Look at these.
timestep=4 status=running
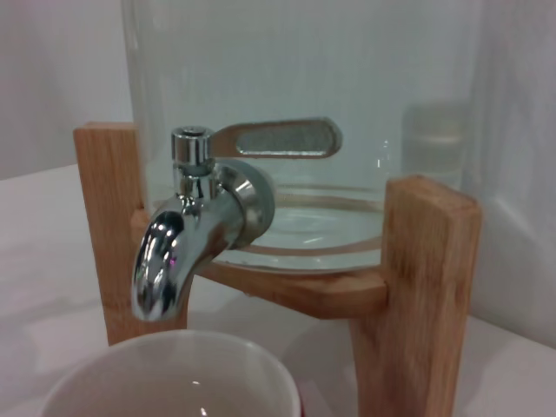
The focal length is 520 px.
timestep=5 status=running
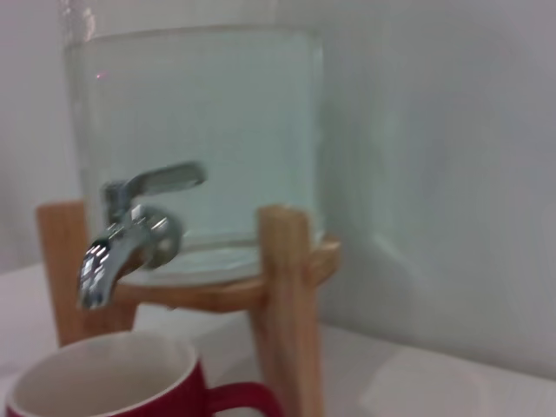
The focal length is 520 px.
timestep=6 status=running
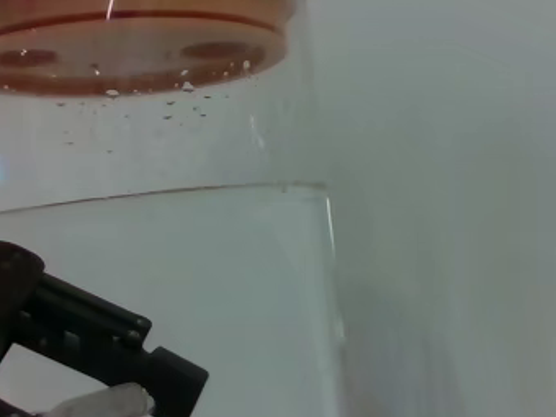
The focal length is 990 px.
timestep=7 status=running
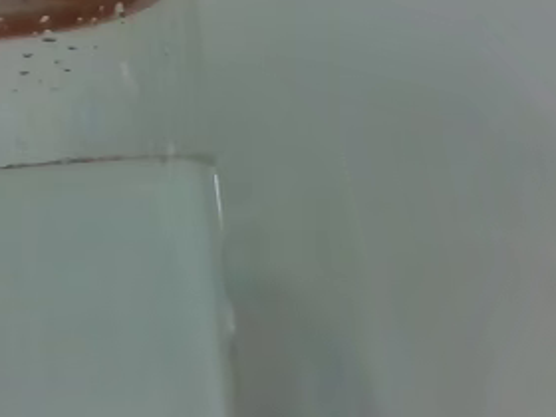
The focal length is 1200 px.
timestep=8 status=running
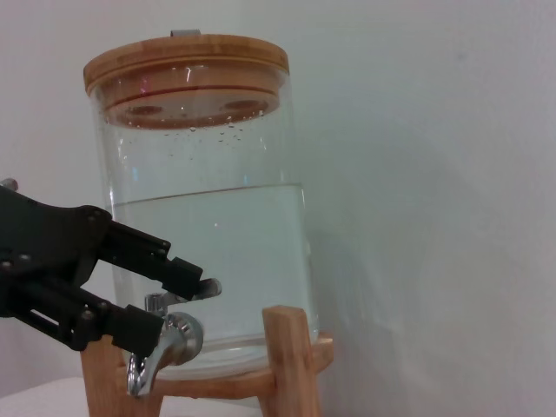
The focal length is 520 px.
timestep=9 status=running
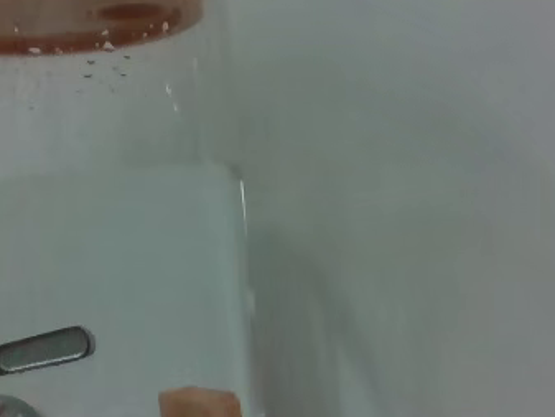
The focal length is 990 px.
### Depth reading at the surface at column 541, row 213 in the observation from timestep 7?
0.437 m

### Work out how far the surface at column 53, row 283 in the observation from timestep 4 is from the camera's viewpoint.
0.411 m

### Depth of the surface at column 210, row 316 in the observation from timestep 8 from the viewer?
0.351 m

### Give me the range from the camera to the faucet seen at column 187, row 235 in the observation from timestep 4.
0.167 m

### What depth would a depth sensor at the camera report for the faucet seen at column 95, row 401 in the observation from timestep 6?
0.306 m

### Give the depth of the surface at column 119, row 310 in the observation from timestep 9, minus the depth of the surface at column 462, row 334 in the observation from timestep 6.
-0.116 m

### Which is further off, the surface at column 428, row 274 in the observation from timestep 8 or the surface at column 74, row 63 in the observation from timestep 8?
The surface at column 74, row 63 in the observation from timestep 8

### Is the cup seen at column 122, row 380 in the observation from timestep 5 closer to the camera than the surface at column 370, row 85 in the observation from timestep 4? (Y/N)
N

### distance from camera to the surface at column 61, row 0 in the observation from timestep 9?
0.355 m

